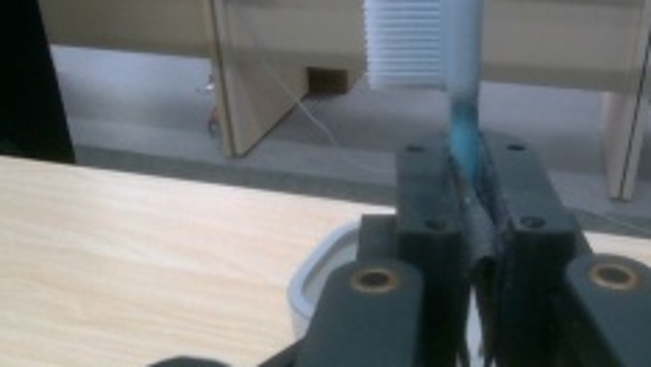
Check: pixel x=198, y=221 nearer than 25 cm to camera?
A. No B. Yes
A
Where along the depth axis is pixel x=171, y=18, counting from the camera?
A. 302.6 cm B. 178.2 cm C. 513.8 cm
B
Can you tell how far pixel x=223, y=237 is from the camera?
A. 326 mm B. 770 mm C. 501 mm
C
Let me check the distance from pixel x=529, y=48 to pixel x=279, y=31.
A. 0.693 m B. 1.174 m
A
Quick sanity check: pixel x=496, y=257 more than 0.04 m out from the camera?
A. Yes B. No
A
